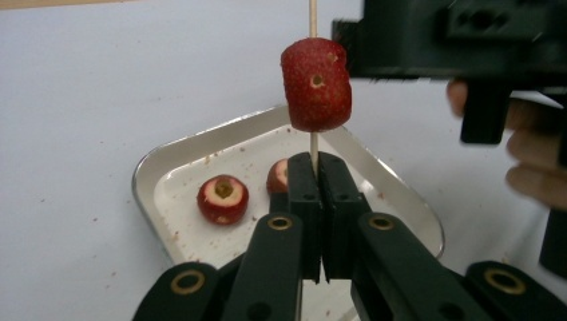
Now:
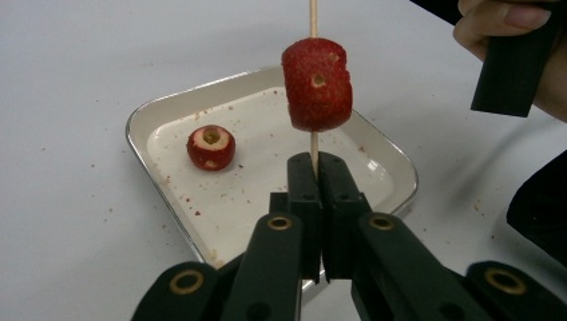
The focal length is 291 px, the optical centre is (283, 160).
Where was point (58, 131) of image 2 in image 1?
[59, 178]
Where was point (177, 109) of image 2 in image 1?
[186, 153]
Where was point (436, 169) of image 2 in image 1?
[460, 217]
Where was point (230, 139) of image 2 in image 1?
[244, 192]
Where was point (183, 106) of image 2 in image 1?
[193, 149]
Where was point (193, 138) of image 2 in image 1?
[204, 191]
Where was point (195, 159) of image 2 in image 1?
[207, 214]
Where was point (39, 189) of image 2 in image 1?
[36, 249]
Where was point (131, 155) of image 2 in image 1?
[136, 206]
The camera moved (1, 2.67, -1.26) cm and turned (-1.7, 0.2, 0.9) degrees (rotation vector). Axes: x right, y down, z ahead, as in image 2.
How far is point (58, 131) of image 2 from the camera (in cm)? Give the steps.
Same point in image 1: (59, 178)
Lens distortion: small
With the camera's turn undone = (59, 178) rotated by (1.7, -0.2, -0.9) degrees = (58, 173)
Shift in y = 173 - 131 = 42 px
Pixels from centre = 173 - 160 = 13 px
Depth = (focal length * move down - pixels from centre * move ahead) / shift = (291 * 2.67 - 13 * (-1.26)) / 42 = (776.97 - (-16.38)) / 42 = 793.35 / 42 = 18.9 cm
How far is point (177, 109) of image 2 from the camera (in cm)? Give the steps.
Same point in image 1: (186, 153)
Lens distortion: small
With the camera's turn undone = (186, 153) rotated by (1.7, -0.2, -0.9) degrees = (185, 146)
Shift in y = 146 - 109 = 37 px
Pixels from centre = 146 - 160 = -14 px
Depth = (focal length * move down - pixels from centre * move ahead) / shift = (291 * 2.67 - (-14) * (-1.26)) / 37 = (776.97 - 17.64) / 37 = 759.33 / 37 = 20.5 cm
